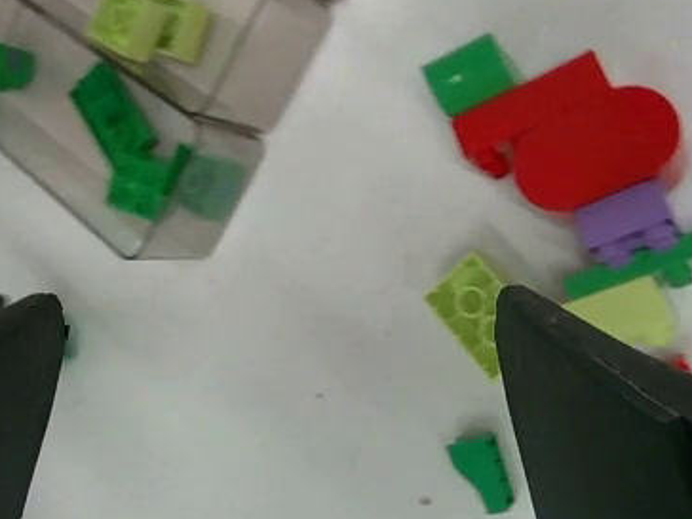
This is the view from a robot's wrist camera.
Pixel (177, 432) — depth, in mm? around 420 millimeters
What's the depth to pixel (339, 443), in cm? around 37.7 centimeters
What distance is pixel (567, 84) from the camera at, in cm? around 29.5 centimeters
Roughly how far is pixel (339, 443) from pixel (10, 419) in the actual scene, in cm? around 26.8 centimeters
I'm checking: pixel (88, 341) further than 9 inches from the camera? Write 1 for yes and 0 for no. 1
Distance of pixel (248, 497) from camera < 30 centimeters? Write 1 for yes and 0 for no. 0
